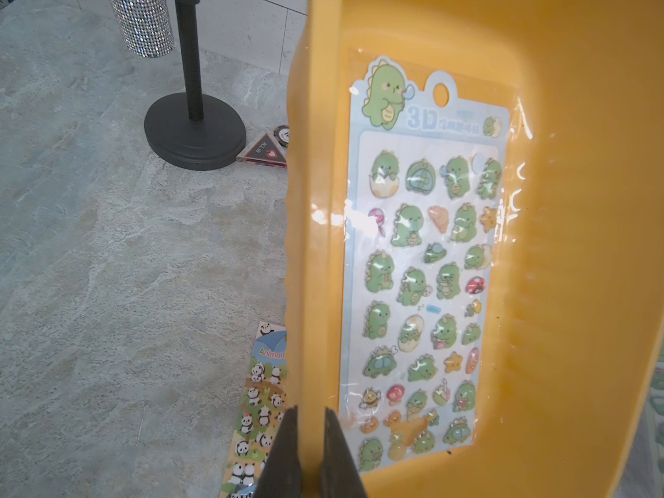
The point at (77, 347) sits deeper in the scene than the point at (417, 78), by 0.05m.
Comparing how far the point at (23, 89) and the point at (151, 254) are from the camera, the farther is the point at (23, 89).
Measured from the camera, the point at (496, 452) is 0.18m away.
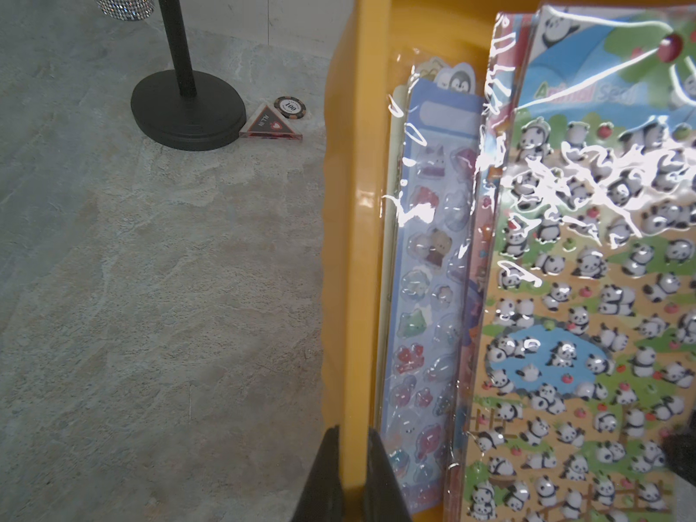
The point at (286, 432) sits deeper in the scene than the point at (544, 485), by 0.07m.
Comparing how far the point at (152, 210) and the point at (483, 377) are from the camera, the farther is the point at (152, 210).
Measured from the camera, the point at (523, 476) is 0.13m away.
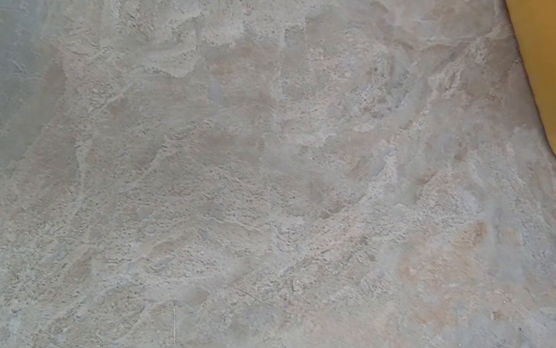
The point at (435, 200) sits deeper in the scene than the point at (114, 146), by 0.05m.
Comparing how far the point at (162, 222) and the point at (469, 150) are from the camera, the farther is the point at (469, 150).
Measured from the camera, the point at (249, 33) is 0.33m away.
